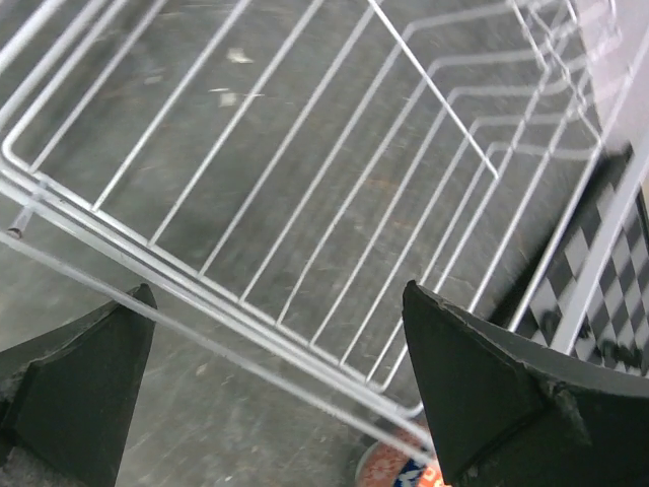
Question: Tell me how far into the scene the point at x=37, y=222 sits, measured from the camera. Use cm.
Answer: About 19.5 cm

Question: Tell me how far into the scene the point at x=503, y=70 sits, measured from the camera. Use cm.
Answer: About 38.9 cm

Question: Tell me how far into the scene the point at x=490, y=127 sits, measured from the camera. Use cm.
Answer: About 38.8 cm

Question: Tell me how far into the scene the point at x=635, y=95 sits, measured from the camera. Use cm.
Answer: About 48.9 cm

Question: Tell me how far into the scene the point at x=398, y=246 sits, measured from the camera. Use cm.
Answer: About 34.1 cm

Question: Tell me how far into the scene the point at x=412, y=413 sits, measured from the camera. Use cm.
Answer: About 37.6 cm

